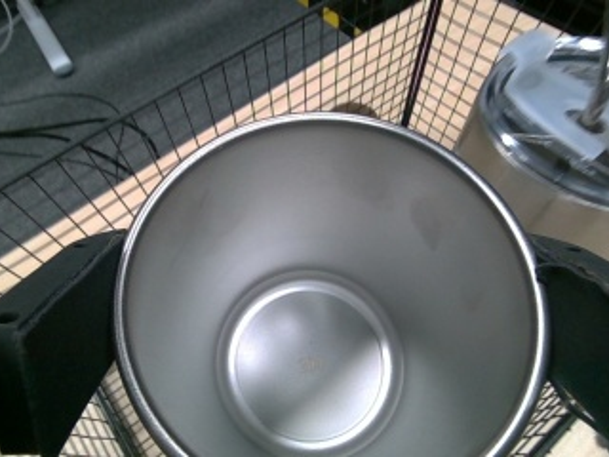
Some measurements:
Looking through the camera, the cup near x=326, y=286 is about 122 mm away.
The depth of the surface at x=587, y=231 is 148 mm.
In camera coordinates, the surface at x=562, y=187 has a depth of 139 mm.
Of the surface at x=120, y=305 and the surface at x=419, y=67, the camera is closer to the surface at x=120, y=305.
